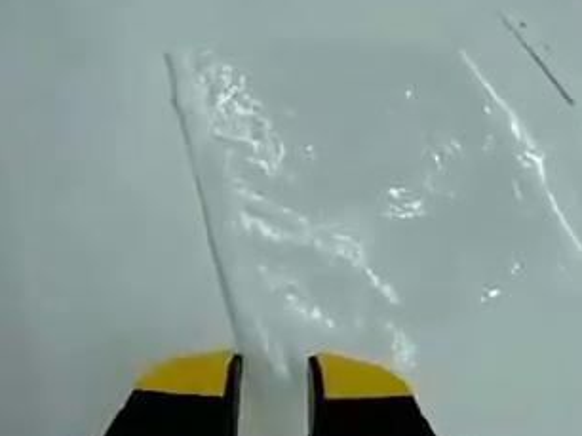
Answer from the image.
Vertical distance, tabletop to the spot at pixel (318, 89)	0.0 cm
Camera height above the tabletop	13.8 cm
